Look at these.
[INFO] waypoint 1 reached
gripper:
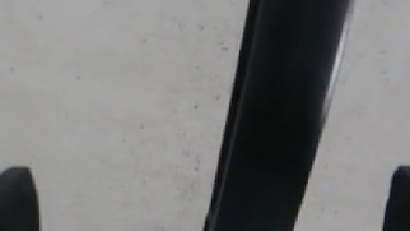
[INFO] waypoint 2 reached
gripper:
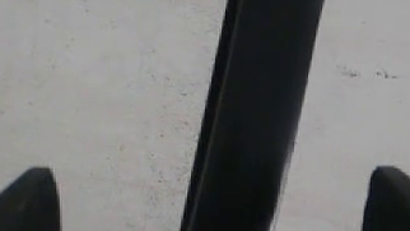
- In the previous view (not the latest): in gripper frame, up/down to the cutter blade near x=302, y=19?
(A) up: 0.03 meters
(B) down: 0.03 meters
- (A) up: 0.03 meters
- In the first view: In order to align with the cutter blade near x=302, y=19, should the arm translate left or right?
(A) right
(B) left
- (A) right
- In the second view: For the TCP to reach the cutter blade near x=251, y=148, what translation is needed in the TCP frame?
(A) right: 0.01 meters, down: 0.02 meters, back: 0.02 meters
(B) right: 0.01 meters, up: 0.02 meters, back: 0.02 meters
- (B) right: 0.01 meters, up: 0.02 meters, back: 0.02 meters
